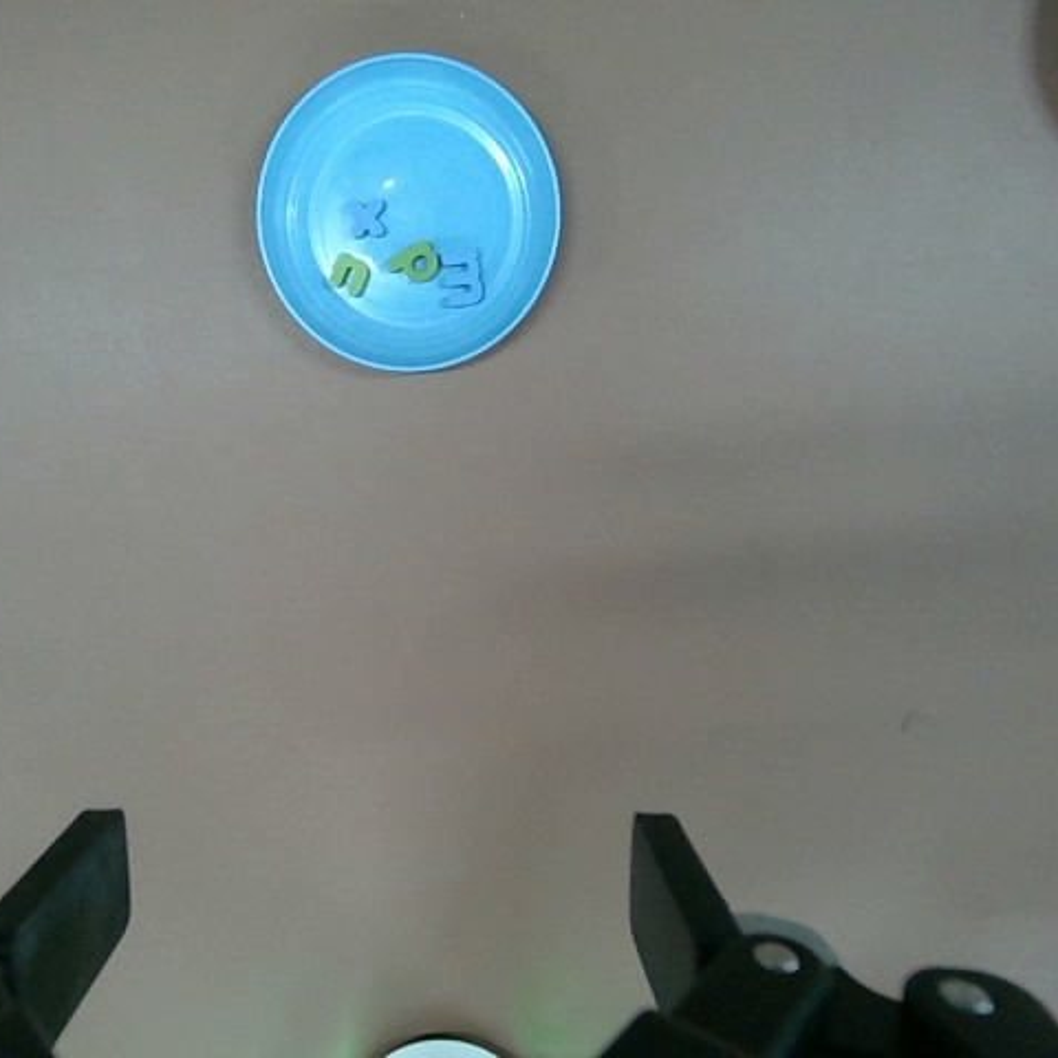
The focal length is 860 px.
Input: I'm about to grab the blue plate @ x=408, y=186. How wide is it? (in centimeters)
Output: Around 19.8 cm, I'd say.
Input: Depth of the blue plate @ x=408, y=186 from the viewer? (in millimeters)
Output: The blue plate @ x=408, y=186 sits about 572 mm away.
